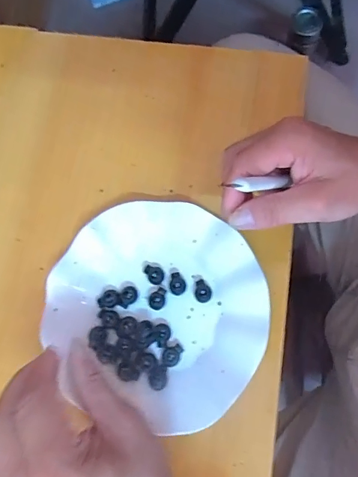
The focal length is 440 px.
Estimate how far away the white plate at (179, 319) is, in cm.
37.0
